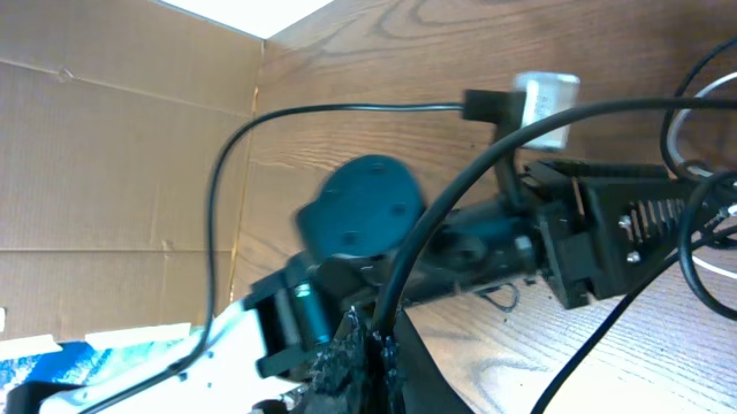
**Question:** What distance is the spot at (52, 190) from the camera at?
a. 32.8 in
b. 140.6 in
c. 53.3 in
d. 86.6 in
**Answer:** a. 32.8 in

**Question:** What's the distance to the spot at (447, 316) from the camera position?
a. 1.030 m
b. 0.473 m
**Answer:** b. 0.473 m

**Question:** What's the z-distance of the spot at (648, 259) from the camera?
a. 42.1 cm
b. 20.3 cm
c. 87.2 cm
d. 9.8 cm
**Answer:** b. 20.3 cm

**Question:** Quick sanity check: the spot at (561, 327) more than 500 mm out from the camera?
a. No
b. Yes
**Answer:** a. No

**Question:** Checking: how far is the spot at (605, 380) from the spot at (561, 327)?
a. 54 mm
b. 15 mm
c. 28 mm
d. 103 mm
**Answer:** a. 54 mm

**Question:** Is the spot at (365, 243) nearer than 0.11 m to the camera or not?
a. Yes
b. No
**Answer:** b. No

